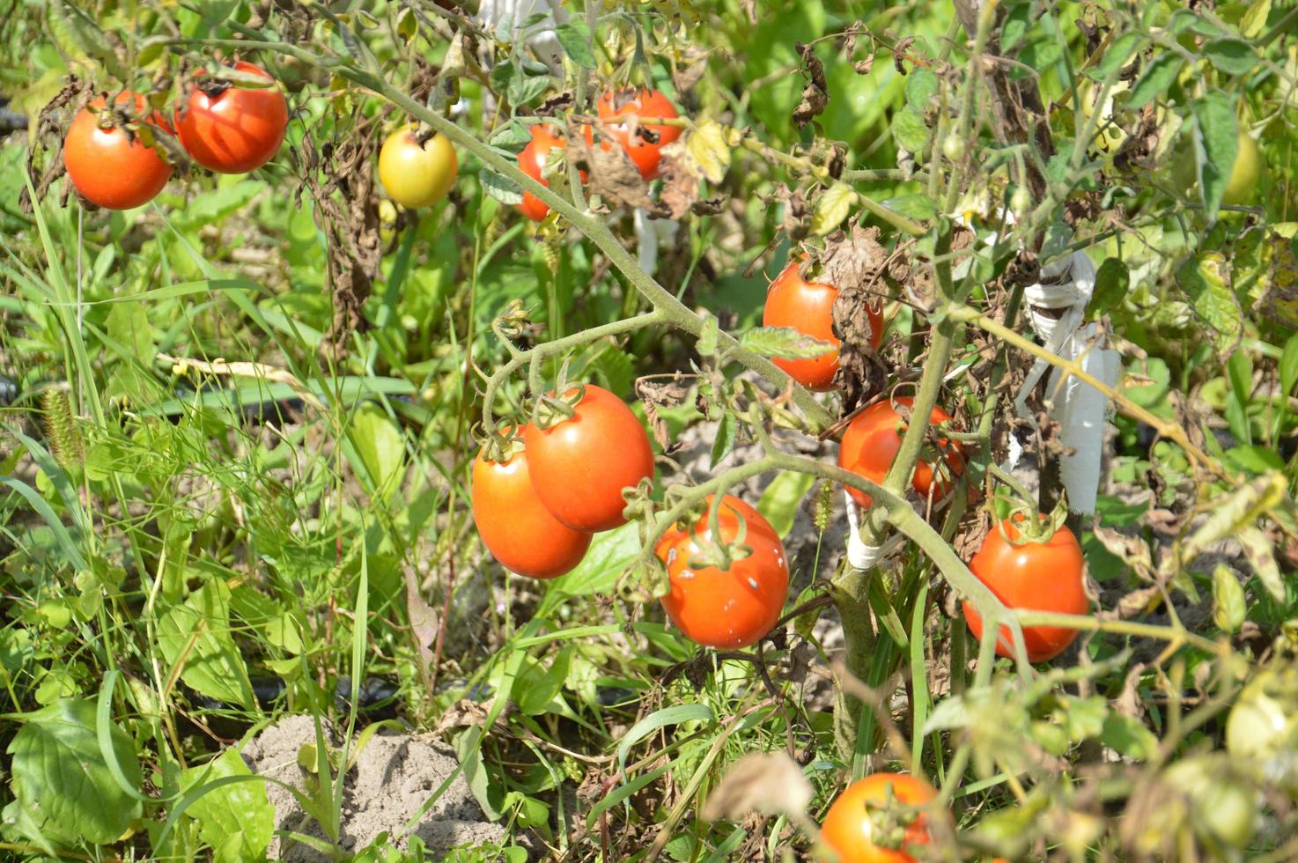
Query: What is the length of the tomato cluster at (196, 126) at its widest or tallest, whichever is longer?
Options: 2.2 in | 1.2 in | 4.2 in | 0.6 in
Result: 4.2 in
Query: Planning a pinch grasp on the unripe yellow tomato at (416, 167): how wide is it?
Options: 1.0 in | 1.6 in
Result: 1.6 in
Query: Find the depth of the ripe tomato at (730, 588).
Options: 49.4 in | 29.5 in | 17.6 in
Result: 29.5 in
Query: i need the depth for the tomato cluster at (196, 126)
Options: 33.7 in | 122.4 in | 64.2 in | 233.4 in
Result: 33.7 in
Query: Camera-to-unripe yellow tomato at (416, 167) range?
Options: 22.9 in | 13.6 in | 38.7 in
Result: 38.7 in
